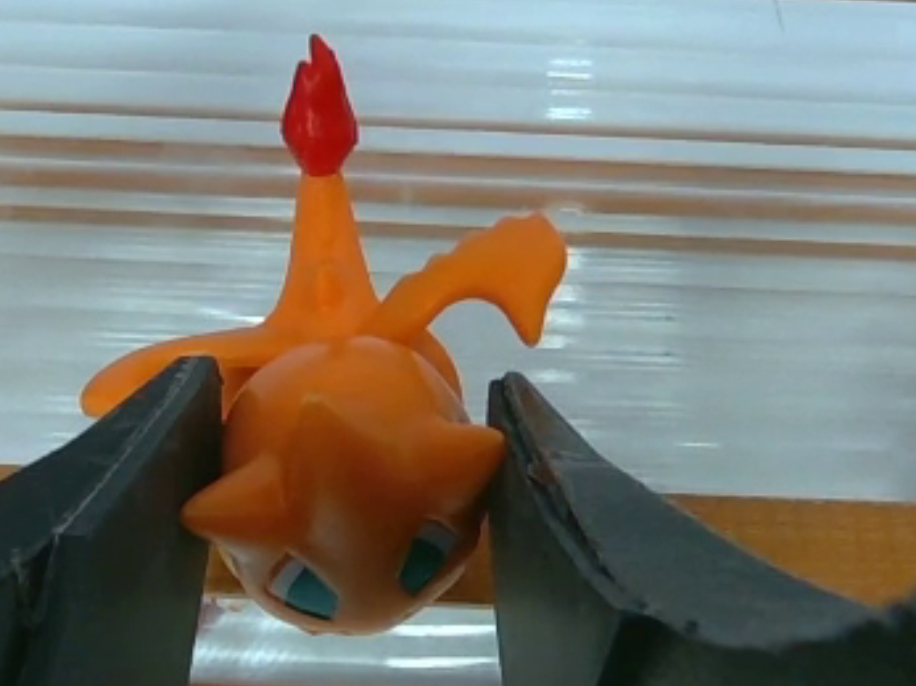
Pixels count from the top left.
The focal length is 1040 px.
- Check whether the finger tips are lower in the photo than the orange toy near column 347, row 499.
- no
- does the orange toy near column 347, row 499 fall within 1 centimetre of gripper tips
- no
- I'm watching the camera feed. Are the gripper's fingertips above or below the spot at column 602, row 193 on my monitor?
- below
